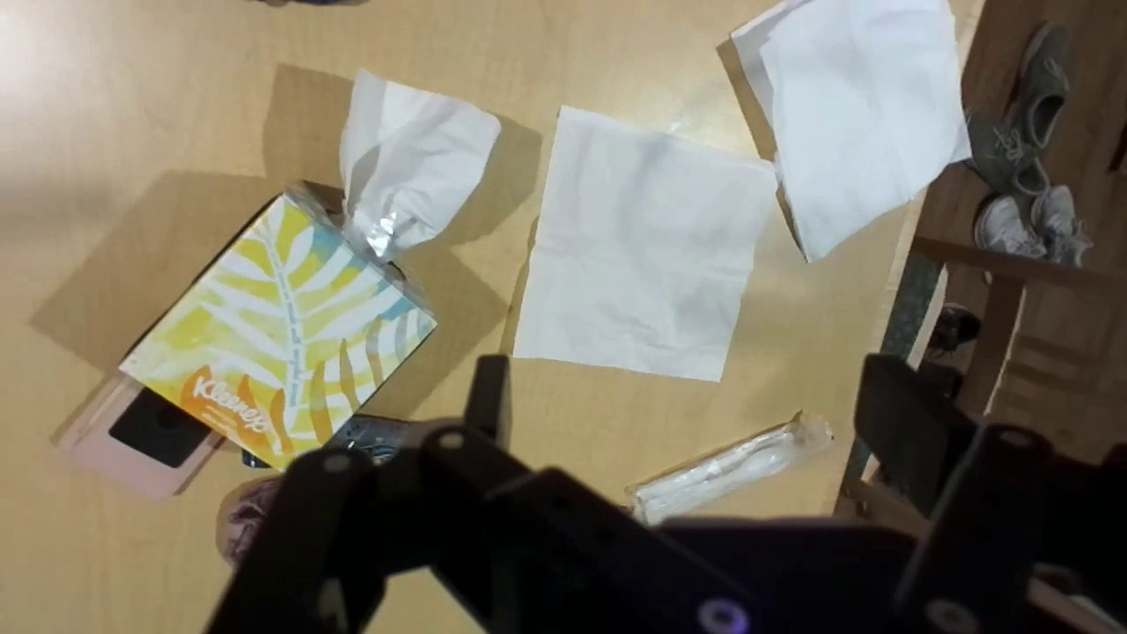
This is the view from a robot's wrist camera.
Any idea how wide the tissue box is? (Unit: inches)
5.1 in
